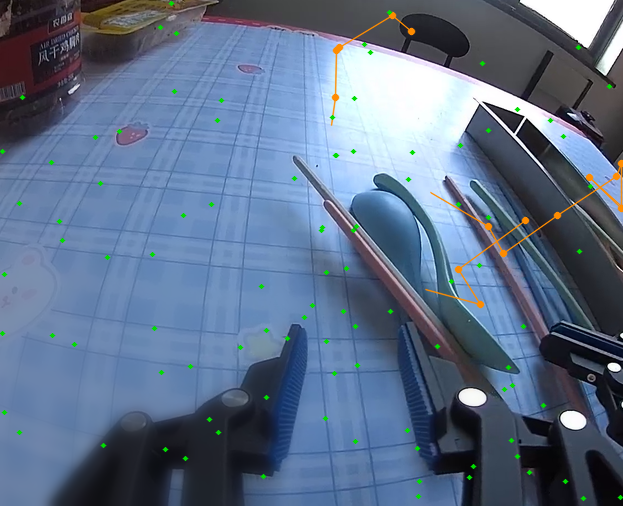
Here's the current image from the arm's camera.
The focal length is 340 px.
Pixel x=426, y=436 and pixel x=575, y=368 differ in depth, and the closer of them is pixel x=426, y=436.
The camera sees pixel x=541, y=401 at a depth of 14.3 cm.
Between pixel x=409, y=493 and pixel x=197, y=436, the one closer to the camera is pixel x=197, y=436.
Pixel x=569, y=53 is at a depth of 103.0 cm.
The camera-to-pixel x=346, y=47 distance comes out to 43.6 cm.
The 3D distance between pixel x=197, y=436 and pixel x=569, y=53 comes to 181.5 cm.
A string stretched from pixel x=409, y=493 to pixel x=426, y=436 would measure 6.6 cm.
